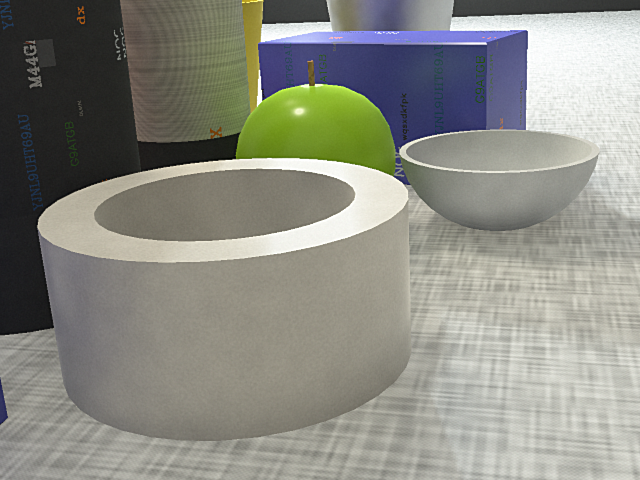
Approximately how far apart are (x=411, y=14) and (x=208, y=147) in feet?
0.676

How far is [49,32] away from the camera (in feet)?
0.851

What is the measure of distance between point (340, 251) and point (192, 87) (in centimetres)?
18.5

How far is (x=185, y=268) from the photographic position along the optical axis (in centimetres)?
19.7

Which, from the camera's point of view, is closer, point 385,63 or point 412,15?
point 385,63

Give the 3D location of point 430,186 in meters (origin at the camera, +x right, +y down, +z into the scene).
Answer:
(0.045, -0.022, 0.346)

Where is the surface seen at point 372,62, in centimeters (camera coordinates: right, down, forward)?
(2.7, -9.0, 42.6)

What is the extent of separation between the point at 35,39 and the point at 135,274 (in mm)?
99

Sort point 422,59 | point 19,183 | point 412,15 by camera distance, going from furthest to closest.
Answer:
point 412,15
point 422,59
point 19,183

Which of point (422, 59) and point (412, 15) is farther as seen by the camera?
point (412, 15)

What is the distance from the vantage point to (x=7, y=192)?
0.265 meters

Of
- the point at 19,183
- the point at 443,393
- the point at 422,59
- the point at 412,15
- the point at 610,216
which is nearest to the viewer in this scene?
the point at 443,393

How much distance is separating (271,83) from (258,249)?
0.896ft

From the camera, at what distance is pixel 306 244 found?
204 mm

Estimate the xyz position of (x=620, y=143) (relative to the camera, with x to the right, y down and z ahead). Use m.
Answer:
(0.179, -0.058, 0.502)

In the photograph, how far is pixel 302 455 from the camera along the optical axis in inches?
8.01

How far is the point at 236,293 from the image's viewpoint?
0.200m

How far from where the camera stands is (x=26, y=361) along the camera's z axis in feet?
0.857

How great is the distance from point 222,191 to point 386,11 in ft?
0.911

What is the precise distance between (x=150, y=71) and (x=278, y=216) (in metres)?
0.119

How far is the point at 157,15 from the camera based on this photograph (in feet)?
1.171

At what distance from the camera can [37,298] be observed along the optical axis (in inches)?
10.95
